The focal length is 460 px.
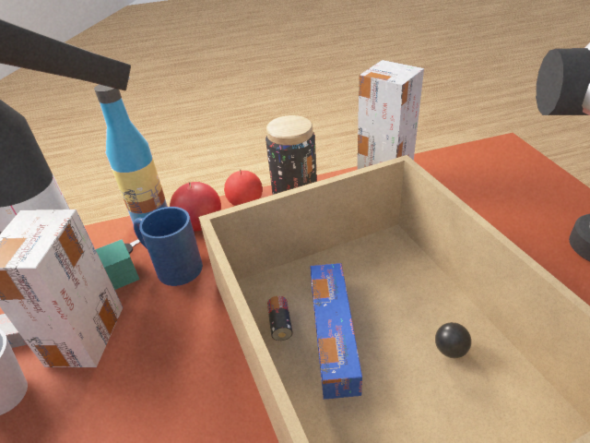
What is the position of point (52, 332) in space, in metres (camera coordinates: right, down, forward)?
(-0.266, 0.121, 0.508)

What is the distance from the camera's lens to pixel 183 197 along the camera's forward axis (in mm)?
686

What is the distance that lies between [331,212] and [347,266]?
8.0 centimetres

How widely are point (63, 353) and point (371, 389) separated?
1.157 feet

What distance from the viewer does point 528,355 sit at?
0.506 m

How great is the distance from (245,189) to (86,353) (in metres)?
0.326

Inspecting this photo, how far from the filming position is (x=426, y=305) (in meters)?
0.580

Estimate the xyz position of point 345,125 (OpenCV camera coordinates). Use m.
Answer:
(0.253, -0.485, 2.282)

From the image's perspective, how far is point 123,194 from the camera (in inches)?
27.32

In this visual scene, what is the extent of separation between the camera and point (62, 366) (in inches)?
21.72

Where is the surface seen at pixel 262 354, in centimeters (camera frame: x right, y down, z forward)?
(-2.9, 11.8, 40.5)

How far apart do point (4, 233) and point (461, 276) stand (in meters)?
0.532

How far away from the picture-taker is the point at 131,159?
652 mm

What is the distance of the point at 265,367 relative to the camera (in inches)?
15.54

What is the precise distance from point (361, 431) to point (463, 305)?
0.214 meters

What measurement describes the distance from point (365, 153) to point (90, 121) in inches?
86.00

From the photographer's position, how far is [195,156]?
214.1 cm

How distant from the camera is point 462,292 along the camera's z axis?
59.3 centimetres
